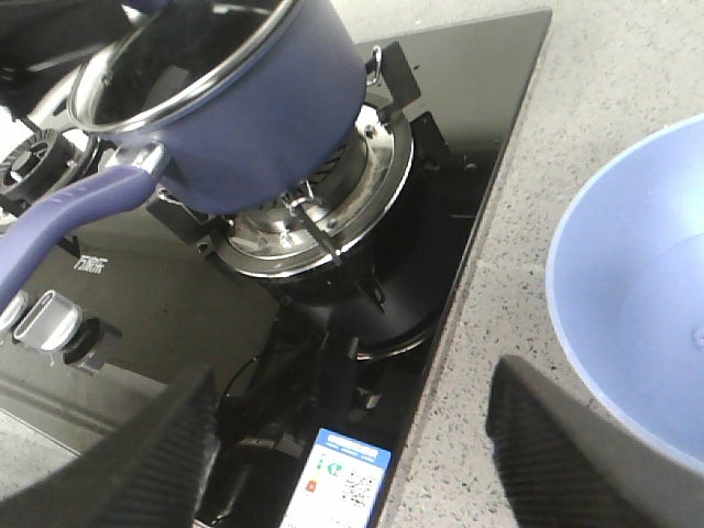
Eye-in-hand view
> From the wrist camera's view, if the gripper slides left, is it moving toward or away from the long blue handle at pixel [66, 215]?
Toward.
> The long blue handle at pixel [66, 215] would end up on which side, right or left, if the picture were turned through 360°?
Left.
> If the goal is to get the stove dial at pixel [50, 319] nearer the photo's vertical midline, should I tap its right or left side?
Left.
